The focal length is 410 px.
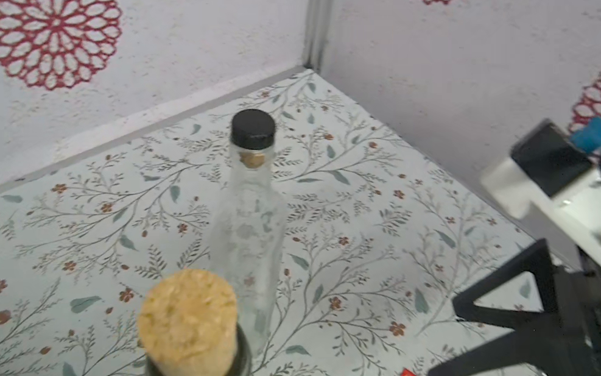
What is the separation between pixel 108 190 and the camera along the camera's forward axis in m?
0.544

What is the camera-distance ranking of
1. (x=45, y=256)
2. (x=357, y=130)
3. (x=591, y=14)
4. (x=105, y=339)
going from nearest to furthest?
(x=105, y=339), (x=45, y=256), (x=591, y=14), (x=357, y=130)

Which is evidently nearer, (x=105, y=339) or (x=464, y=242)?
(x=105, y=339)

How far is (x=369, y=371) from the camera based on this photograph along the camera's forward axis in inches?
16.81

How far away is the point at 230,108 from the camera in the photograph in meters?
0.688

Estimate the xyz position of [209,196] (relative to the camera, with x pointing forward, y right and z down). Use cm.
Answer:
(56.0, -12.8, 1.2)

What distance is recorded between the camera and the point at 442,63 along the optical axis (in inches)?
26.27

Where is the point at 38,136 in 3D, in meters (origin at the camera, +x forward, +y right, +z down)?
(0.564, -0.369, -0.067)

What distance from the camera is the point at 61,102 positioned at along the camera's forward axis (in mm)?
561

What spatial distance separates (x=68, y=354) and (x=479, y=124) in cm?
63.2

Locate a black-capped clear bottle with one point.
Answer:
(249, 229)

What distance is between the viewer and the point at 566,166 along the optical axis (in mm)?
204

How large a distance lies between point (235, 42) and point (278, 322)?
0.465 m

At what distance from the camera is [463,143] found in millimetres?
693

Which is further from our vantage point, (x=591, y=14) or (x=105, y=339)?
(x=591, y=14)

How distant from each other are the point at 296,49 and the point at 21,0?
1.560 ft

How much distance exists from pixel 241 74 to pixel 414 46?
30.6cm

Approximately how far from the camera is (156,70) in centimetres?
63.9
